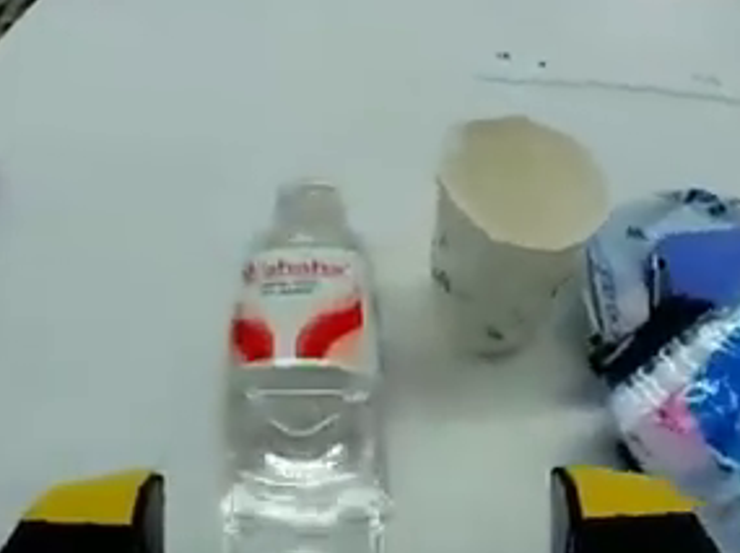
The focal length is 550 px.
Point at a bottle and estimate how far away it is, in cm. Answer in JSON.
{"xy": [305, 502], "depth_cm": 14.9}
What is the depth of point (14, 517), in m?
0.166
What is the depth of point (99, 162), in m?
0.316
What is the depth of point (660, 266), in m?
0.226
